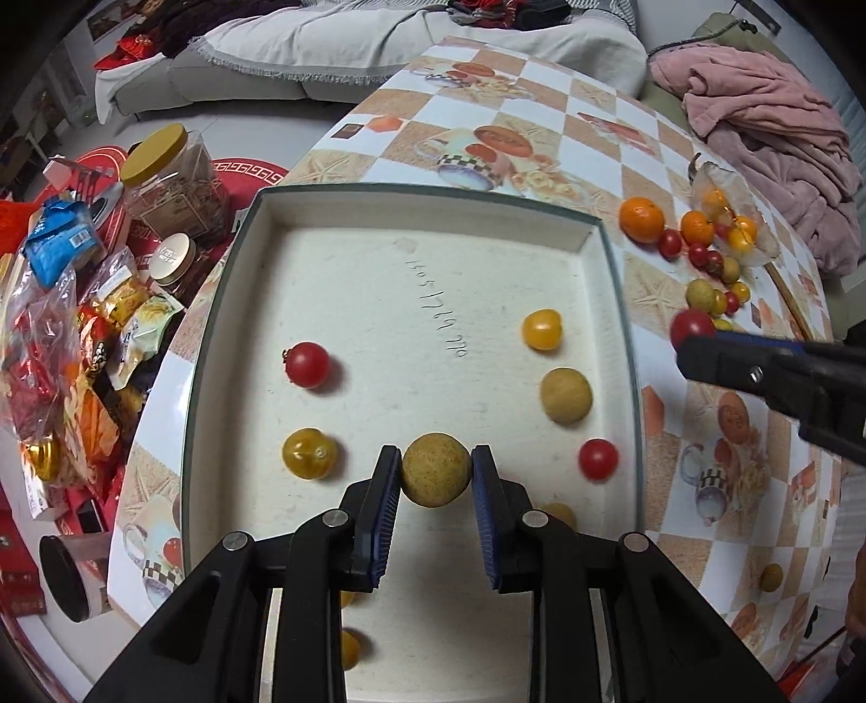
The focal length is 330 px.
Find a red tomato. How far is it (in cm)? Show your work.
Position in the image: (308, 362)
Endpoints: (306, 342), (306, 388)
Apparent span = 388 - 342 = 46 px
Actual span ≈ 2.1 cm
Distance = focal length · actual span / apparent span = 330 · 2.1 / 46 = 15.1 cm
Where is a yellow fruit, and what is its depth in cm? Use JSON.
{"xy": [699, 293], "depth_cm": 19.0}
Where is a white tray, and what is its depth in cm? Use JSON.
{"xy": [338, 267], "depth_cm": 18.0}
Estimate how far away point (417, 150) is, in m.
0.222
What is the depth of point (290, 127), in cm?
95.6
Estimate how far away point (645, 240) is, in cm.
20.6
